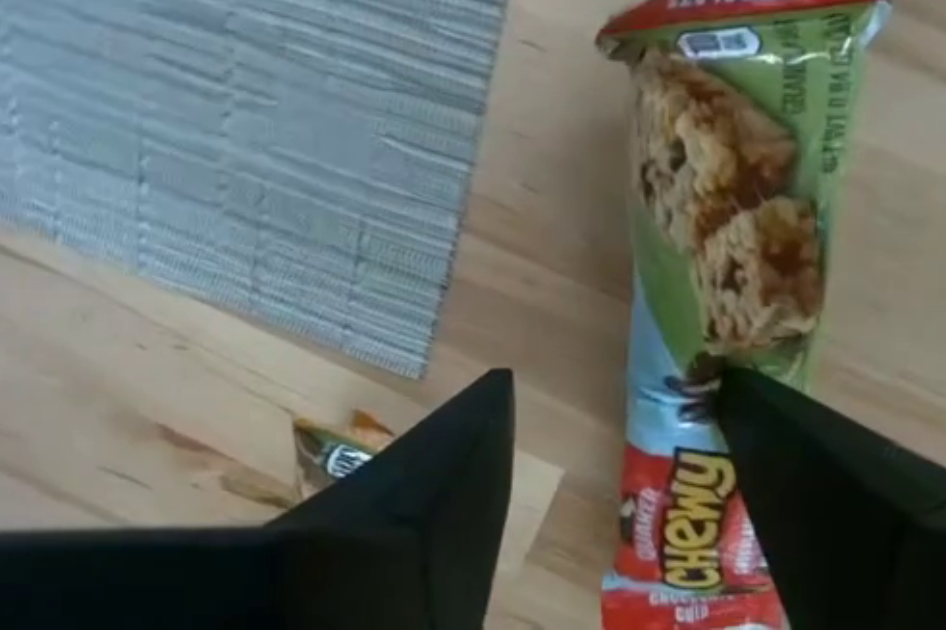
> Operator question: is the red-and-green bar at (738, 284) on the right of the gripper?
[1] No
[2] Yes
2
